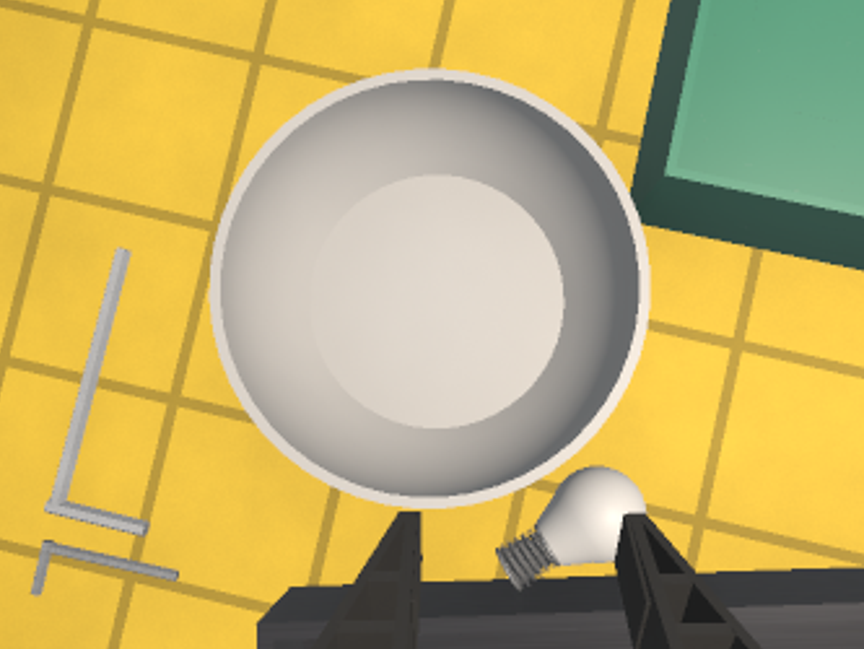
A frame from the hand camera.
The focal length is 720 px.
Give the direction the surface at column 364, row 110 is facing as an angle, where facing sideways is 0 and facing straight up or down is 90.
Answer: 13°
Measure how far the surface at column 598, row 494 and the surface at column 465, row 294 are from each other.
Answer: 7 cm
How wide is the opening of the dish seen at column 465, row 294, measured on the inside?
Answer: 11 cm
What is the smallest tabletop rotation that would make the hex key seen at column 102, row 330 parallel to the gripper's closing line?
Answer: 77°
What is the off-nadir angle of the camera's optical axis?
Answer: 6°
